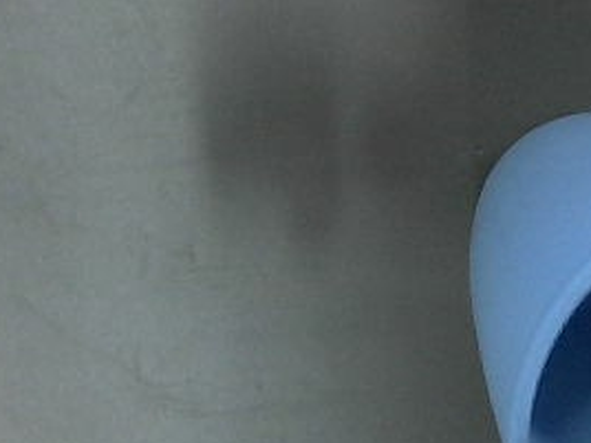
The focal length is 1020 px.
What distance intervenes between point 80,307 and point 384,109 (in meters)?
0.090

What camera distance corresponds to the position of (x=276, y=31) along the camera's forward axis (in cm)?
23.8

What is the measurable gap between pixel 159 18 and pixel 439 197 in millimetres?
80

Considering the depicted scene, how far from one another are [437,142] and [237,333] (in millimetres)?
70

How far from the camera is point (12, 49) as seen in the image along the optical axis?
239mm

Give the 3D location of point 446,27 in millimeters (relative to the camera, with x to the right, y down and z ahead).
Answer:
(36, -46, 238)

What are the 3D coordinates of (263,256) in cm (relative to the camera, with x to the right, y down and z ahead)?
(-0.8, 0.9, 25.5)

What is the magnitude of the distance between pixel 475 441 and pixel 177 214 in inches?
3.92

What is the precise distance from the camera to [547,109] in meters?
0.244

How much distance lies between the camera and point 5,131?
0.804 ft

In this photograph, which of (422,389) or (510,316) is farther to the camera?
(422,389)

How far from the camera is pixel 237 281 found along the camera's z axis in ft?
0.844

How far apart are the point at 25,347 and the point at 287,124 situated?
8.7 cm

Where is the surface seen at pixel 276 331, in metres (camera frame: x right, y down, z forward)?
(-0.005, 0.028, 0.262)

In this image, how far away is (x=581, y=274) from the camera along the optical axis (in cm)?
14.8

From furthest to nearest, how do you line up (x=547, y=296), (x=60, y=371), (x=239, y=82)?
1. (x=60, y=371)
2. (x=239, y=82)
3. (x=547, y=296)

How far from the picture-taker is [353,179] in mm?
249

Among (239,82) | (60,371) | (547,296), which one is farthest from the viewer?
(60,371)

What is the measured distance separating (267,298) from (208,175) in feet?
0.115

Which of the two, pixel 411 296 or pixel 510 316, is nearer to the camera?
pixel 510 316

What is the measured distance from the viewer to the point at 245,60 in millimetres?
240

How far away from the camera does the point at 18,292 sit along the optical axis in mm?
258
